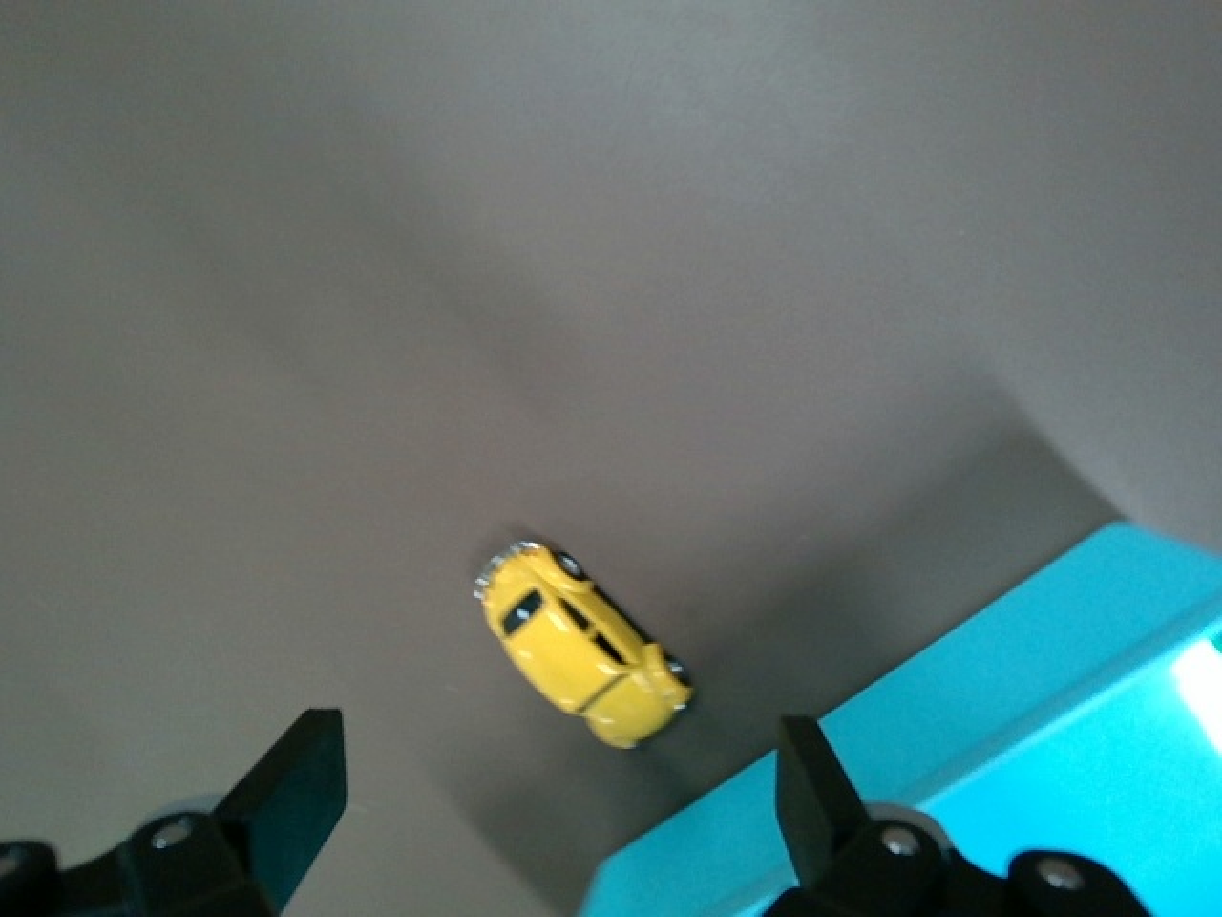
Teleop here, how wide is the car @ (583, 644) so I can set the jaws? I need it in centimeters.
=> approx. 5.2 cm
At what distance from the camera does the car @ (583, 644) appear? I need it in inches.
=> approx. 12.6 in
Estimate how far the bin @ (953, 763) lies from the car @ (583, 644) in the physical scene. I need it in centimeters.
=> approx. 14.9 cm
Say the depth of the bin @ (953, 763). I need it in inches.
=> approx. 9.7 in
